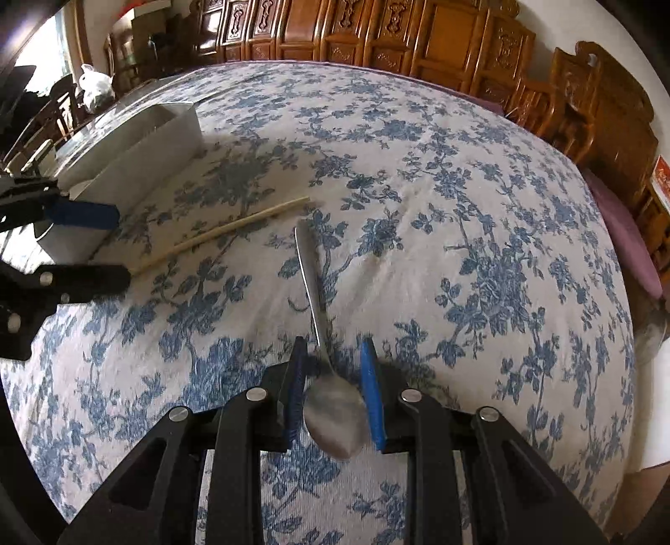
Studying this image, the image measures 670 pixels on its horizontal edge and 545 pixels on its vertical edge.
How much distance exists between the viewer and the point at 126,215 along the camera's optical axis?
0.178 metres

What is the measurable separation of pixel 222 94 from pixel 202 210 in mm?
331

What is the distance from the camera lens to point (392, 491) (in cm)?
9.3

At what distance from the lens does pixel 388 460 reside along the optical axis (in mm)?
102

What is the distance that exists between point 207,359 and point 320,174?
16.6cm

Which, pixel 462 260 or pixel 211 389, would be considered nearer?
pixel 211 389

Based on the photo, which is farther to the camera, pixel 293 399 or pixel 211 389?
pixel 211 389

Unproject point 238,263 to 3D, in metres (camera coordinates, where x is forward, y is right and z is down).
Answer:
(0.156, -0.060, -0.012)

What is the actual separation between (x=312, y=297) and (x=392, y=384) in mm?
73

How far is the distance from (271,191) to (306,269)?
0.262 ft

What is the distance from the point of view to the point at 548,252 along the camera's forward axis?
17.6 cm

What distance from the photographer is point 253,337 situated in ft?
0.435

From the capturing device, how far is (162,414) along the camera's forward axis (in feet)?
0.345

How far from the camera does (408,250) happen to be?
166 millimetres

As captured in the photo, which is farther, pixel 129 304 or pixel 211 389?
pixel 129 304

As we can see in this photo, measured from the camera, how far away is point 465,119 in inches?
12.33

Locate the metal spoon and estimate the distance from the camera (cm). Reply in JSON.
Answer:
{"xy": [336, 416], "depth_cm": 11.3}

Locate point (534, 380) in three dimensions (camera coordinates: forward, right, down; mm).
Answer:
(120, 131, 63)
